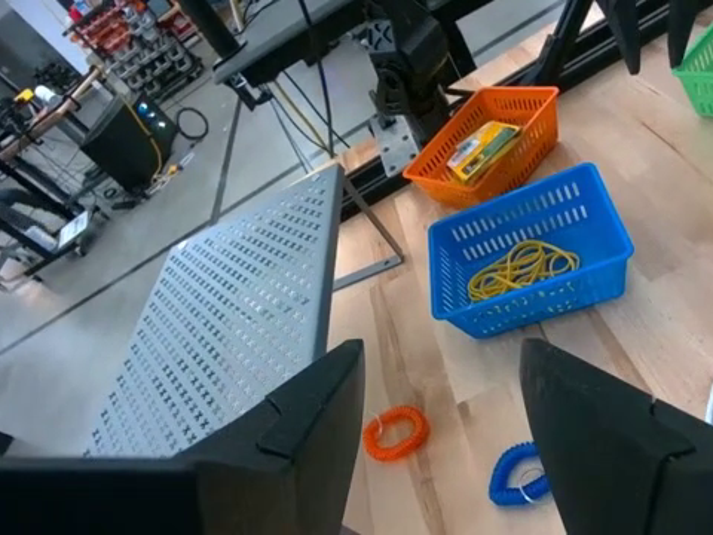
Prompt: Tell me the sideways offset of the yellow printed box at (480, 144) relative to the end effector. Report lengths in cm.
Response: Right by 7.1 cm.

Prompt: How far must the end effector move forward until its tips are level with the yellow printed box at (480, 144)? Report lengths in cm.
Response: 42.7 cm.

